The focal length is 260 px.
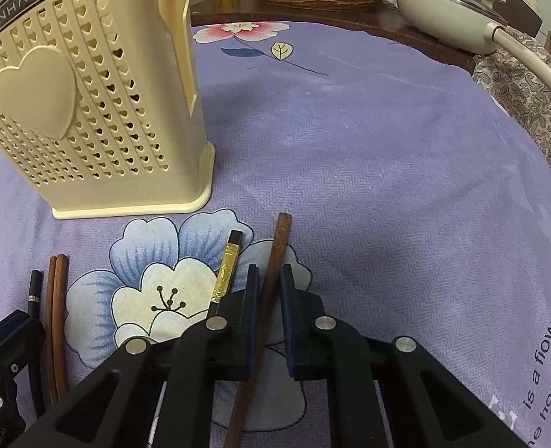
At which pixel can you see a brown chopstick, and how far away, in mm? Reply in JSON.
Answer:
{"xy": [278, 245], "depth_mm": 136}

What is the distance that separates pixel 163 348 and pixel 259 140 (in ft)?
0.499

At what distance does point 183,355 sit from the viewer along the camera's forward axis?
0.063 m

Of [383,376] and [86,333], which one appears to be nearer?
[383,376]

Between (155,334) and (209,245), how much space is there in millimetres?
56

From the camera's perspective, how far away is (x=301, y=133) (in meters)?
0.185

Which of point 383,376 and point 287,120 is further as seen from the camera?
point 287,120

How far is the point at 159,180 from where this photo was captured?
130 millimetres

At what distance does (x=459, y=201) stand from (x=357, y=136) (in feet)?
0.290

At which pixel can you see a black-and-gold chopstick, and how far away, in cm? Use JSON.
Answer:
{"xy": [227, 266], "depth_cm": 12.9}

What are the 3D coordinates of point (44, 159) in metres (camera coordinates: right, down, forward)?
(-0.133, -0.034, 0.104)

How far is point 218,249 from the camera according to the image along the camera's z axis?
0.138m

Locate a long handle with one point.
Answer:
(529, 60)

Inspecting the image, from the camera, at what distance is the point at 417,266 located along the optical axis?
125mm

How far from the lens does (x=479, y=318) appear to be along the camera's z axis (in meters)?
0.105

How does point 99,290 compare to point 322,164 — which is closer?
point 99,290

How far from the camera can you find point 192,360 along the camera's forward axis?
62 mm

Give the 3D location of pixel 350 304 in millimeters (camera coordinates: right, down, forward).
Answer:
(36, 39, 120)

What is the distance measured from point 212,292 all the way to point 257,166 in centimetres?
8.7

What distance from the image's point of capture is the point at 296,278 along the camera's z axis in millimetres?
129
